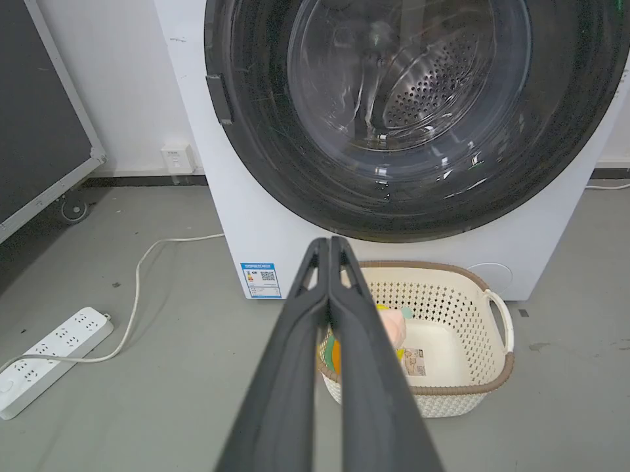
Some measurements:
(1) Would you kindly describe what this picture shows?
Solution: A grey gripper points towards a cream basket holding a few colourful items, set on a grey floor in front of a white front-loading washing machine, with a white power strip lying to the left.
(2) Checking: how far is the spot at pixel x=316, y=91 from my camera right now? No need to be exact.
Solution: about 44 centimeters
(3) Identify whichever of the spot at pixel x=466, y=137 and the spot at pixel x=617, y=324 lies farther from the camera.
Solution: the spot at pixel x=617, y=324
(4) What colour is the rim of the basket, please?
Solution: The rim of the basket is brown.
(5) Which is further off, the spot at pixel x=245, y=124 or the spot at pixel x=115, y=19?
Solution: the spot at pixel x=115, y=19
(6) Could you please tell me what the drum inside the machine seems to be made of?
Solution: Shiny metal
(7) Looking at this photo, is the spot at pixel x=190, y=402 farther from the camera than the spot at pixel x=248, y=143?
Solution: yes
